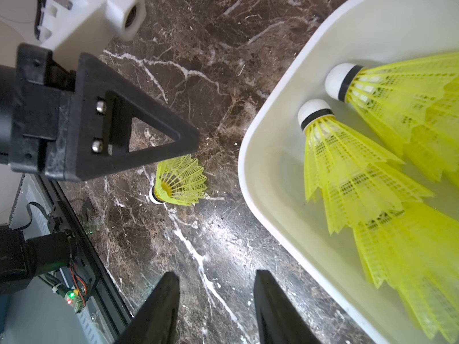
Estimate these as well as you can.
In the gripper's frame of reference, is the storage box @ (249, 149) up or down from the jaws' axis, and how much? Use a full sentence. In gripper coordinates, the vertical correction needed to align with the storage box @ (249, 149) is 35 millimeters up.
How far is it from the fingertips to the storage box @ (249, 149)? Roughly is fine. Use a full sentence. The distance separating the storage box @ (249, 149) from the fingertips is 88 millimeters.
